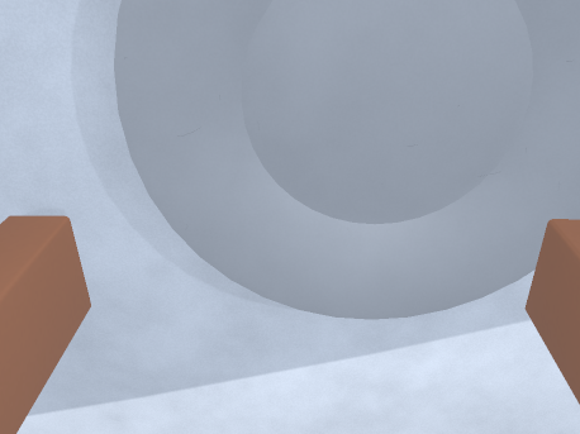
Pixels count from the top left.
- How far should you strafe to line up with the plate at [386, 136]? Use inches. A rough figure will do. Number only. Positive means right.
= +1
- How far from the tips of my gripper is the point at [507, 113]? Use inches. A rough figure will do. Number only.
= 5
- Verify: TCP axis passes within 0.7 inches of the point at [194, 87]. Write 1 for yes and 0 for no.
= 0
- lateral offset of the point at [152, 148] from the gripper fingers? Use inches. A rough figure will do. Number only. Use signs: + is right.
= -2
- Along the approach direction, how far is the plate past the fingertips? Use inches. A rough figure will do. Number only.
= 4
